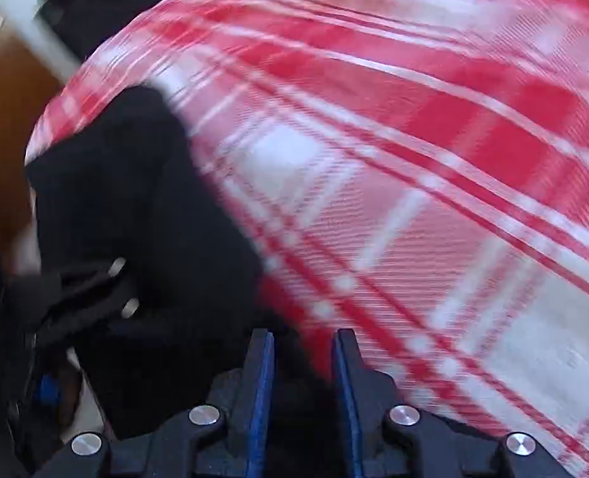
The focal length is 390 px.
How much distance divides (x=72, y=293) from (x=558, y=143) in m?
0.234

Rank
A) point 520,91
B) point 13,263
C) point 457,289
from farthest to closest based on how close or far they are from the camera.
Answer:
point 13,263 → point 520,91 → point 457,289

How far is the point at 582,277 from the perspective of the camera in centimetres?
10.0

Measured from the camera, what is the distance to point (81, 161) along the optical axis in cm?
23.2

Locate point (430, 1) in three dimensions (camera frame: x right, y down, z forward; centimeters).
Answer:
(9.3, -16.3, 21.8)

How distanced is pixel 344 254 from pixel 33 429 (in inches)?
6.70

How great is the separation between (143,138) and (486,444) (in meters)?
0.223

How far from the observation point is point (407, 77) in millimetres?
182

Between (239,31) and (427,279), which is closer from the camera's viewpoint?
(427,279)

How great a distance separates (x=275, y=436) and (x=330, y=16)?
0.891 feet

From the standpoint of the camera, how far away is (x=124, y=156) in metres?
0.214

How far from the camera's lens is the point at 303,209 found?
16.5 centimetres

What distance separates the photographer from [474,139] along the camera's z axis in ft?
0.477

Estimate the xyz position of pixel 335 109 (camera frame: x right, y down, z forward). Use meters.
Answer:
(0.021, -0.066, 0.191)

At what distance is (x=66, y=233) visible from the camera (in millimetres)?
217

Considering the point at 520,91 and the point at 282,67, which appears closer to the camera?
the point at 520,91

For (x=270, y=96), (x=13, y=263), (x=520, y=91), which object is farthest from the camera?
(x=13, y=263)

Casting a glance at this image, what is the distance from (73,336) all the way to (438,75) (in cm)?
22.2

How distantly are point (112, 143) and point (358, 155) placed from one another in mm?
159

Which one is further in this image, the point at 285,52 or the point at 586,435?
the point at 285,52

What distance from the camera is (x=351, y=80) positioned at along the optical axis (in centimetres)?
19.9

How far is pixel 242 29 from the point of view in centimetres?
29.3

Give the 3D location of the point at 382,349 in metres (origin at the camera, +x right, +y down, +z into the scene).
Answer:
(0.029, 0.036, 0.122)
